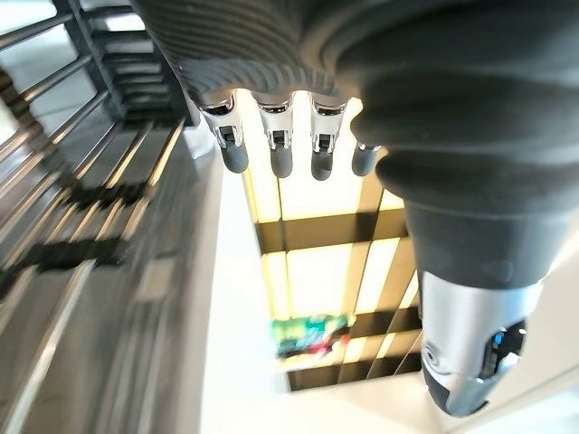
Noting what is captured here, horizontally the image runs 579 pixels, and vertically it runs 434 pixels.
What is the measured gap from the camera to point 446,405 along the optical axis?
0.332 feet

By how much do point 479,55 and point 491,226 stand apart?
0.109 feet

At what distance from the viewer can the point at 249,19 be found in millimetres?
63

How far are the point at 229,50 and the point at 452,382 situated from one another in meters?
0.118

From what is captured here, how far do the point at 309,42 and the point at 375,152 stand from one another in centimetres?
9.7

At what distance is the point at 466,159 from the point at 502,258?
2.5 cm

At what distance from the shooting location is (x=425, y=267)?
0.256 feet

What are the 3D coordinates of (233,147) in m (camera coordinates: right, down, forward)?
(-0.032, -0.045, 0.148)

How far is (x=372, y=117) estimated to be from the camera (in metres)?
0.064

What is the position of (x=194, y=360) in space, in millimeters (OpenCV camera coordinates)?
(-107, 134, 299)

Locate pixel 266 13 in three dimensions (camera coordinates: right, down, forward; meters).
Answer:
(-0.006, -0.047, 0.061)

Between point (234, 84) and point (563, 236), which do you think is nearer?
point (563, 236)

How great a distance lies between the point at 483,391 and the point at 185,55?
5.31 inches

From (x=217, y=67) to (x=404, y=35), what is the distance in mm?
53

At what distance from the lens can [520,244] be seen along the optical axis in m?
0.061

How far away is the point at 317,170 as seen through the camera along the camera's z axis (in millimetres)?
179

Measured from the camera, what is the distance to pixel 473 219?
0.200 feet

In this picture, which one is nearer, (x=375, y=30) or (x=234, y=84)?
(x=375, y=30)

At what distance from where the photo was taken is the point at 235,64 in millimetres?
78

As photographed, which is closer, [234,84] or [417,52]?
[417,52]

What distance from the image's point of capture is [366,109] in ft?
0.214
